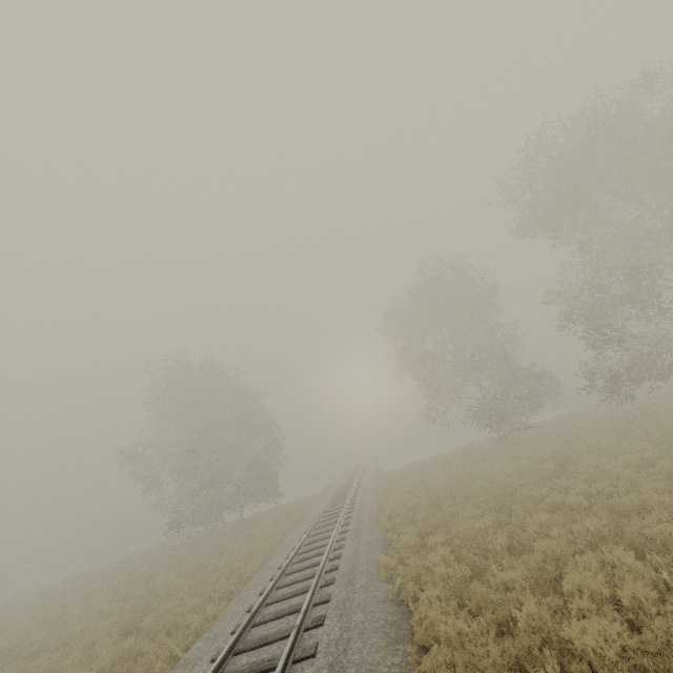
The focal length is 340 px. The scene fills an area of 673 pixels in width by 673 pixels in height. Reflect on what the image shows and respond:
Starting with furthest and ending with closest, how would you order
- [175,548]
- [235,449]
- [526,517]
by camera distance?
[235,449]
[175,548]
[526,517]

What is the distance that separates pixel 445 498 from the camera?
15.3 metres

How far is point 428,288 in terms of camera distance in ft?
97.5

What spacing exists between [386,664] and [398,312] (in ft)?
94.7

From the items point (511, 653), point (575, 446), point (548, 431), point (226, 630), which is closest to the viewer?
point (511, 653)

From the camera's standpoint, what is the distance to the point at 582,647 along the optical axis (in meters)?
4.52

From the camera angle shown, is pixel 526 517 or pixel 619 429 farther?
pixel 619 429

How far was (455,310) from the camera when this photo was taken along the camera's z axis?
31.9 meters

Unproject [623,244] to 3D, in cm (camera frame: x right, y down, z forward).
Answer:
(1901, -611, 2233)

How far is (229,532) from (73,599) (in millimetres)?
10785

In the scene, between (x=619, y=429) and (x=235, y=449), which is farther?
(x=235, y=449)

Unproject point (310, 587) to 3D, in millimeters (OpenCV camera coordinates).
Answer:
(-712, 6935, 9305)

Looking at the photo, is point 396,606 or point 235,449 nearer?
point 396,606

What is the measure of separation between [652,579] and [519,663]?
279 centimetres

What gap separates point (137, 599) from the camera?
1559 cm

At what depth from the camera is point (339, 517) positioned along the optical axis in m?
18.1

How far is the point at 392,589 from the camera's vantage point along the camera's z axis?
8.30m

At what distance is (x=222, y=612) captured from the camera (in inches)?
417

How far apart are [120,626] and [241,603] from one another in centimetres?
596

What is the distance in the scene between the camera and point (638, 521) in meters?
7.64

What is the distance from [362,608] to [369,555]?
11.6 ft

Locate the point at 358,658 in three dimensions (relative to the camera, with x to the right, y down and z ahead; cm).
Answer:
(38, 562, 586)
